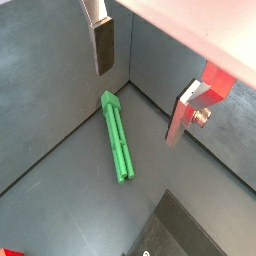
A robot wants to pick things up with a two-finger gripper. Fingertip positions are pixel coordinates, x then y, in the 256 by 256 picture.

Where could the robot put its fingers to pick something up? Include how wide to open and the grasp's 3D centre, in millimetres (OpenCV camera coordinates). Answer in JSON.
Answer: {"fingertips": [[104, 140], [129, 134]], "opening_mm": 53, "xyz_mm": [-17, 14, 330]}

